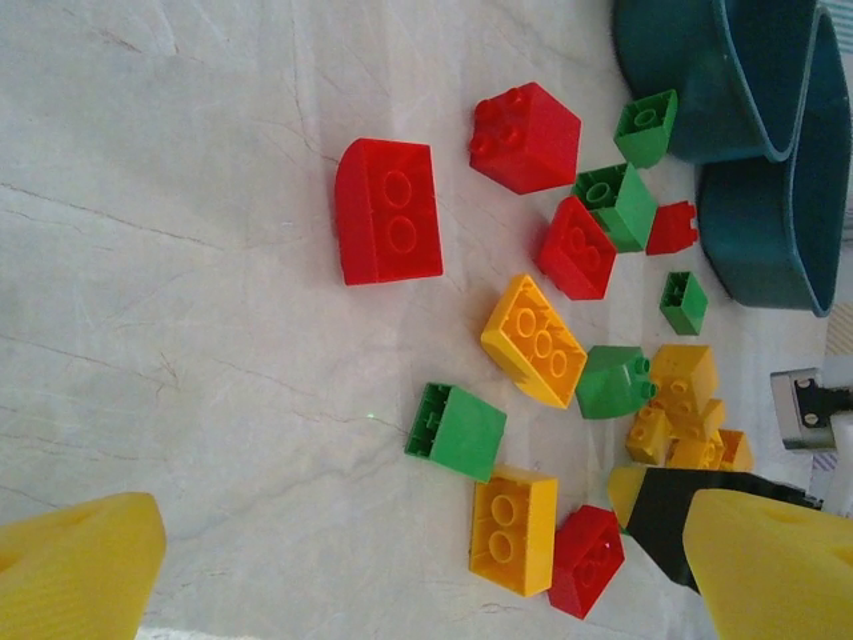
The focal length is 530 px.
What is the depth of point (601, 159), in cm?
31.6
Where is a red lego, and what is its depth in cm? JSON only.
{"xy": [525, 140], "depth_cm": 21.6}
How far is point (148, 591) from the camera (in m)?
0.090
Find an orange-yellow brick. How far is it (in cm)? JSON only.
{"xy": [513, 527], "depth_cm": 22.5}
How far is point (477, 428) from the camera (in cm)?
21.9
